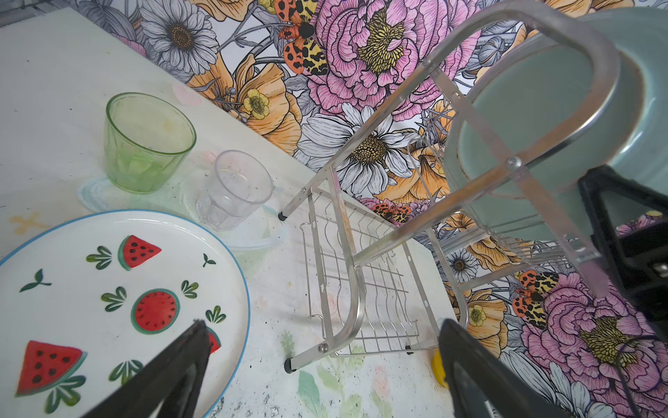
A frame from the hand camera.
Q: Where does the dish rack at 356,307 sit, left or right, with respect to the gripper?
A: right
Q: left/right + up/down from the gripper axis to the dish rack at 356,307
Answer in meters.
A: right 0.034 / down 0.118
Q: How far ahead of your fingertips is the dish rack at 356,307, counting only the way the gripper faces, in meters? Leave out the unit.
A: 0.113
